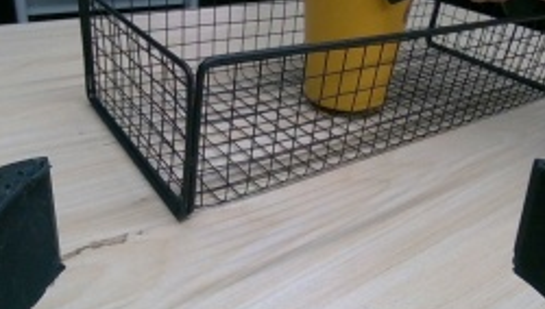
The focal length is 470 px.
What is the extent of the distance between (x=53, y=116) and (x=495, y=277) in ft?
0.873

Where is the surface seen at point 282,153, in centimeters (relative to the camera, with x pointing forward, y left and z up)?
(28.0, -0.5, 0.1)

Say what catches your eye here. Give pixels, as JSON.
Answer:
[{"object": "basket", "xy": [142, 85]}]

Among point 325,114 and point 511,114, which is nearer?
point 325,114

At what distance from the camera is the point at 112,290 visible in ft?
0.611

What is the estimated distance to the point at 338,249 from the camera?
0.223 m

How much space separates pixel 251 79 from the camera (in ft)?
1.253

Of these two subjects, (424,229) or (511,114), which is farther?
(511,114)

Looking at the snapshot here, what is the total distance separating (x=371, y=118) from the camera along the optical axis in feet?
1.127

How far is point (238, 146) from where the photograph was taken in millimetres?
289

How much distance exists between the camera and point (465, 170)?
0.296m

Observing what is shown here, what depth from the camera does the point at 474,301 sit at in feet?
0.672

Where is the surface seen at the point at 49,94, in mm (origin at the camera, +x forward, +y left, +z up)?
(322, 157, 42)

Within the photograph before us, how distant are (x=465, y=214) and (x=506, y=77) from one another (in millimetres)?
238

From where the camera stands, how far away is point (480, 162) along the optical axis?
306 millimetres

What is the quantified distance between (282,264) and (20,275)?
0.487ft

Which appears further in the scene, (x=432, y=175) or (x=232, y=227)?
(x=432, y=175)

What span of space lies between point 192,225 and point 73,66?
21.5 cm
